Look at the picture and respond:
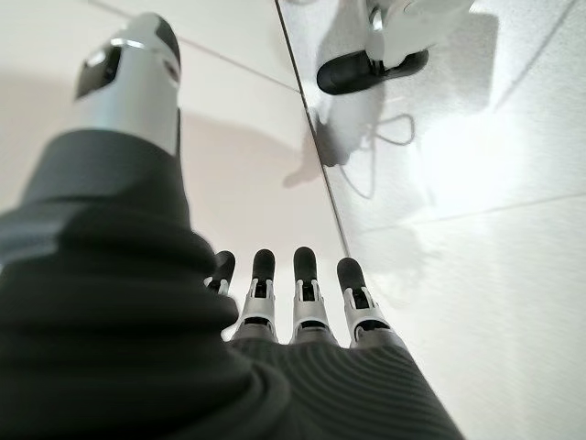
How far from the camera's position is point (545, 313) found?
1.453 feet

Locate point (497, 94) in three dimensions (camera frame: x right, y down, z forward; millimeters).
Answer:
(319, -156, 422)

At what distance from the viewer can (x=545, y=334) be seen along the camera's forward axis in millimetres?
445

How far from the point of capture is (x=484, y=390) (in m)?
0.486

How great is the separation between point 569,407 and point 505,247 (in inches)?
10.32

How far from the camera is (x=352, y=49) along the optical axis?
0.476 m

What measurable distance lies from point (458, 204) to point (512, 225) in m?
0.076

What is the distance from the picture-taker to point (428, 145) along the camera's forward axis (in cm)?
45.9

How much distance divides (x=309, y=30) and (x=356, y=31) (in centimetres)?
7.7

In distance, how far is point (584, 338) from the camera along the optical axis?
1.403 ft

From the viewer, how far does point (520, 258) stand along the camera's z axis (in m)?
0.443

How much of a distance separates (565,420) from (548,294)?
0.202m

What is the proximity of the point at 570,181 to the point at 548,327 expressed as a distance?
0.220 metres

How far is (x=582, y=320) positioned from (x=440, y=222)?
0.232m

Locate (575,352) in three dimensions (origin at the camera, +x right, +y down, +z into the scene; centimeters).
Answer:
(44.5, 21.9, 43.3)

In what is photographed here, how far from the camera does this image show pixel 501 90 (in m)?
0.419

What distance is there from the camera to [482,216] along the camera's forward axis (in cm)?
44.9

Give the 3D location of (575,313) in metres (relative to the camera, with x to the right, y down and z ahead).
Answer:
(0.440, 0.159, 0.430)
